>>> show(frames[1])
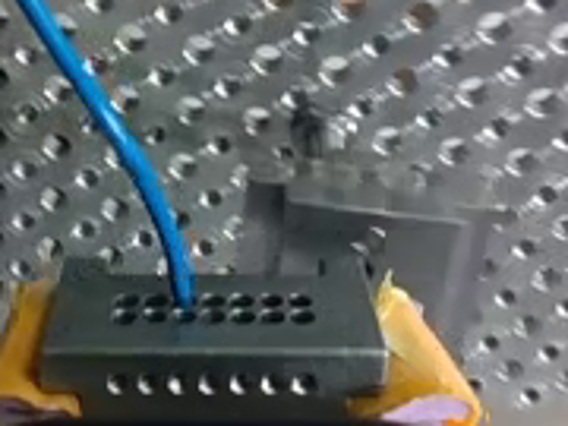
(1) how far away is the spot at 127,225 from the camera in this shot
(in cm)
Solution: approx. 30.8 centimetres
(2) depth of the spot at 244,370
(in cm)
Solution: approx. 11.3 centimetres
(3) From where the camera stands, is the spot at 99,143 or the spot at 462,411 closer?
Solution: the spot at 462,411
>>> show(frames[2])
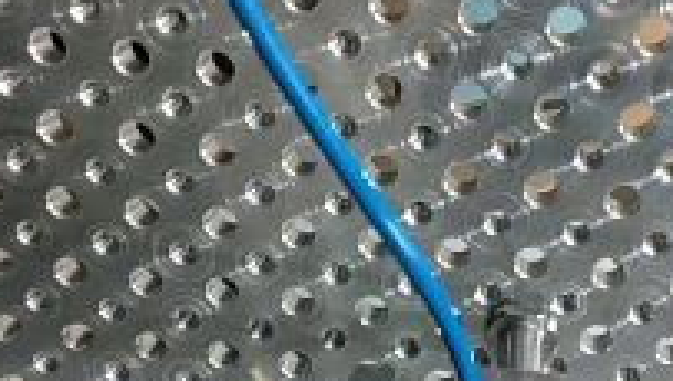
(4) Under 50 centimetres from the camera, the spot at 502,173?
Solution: yes
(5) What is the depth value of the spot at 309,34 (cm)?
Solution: approx. 23.9 centimetres
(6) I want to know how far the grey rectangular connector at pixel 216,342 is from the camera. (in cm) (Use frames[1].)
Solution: approx. 11.3 centimetres
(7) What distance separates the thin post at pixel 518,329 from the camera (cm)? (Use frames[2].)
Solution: approx. 25.0 centimetres
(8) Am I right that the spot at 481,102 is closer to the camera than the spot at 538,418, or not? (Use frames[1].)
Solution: yes
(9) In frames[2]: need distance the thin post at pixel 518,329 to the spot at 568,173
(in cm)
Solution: approx. 4.2 centimetres
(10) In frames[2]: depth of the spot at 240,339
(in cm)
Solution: approx. 27.6 centimetres
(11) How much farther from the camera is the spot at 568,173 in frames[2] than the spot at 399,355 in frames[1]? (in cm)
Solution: 11.7 centimetres
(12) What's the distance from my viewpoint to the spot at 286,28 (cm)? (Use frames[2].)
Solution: approx. 24.0 centimetres
